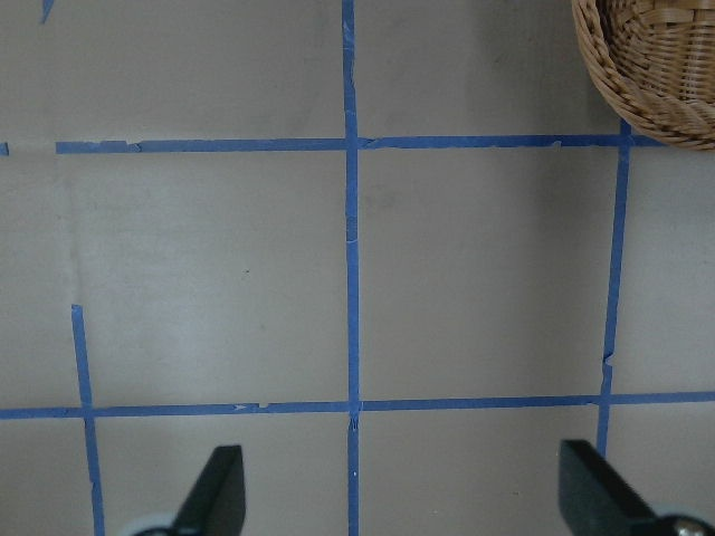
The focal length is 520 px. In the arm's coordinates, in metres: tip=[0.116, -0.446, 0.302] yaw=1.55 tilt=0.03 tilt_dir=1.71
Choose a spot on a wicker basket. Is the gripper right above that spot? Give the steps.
Wicker basket: at (646, 49)
Spot straight below the gripper: (365, 296)
Gap right in the image ≈ 0.233 m
Gap up in the image ≈ 0.204 m
Image right, in the arm's axes = (cos(yaw), sin(yaw)) = (cos(1.55), sin(1.55)) = (0.021, 1.000)
Image up, in the arm's axes = (-sin(yaw), cos(yaw)) = (-1.000, 0.021)
Move = gap right · image right + gap up · image up = 0.233 · (0.021, 1.000) + 0.204 · (-1.000, 0.021) = (-0.199, 0.237) m
New position = tip + move = (0.116, -0.446) + (-0.199, 0.237) = (-0.083, -0.209) m
Length of the move = √((-0.199)² + 0.237²) = 0.309 m
Lined up (within 0.02 m)? 0.309 ≥ 0.02, so no
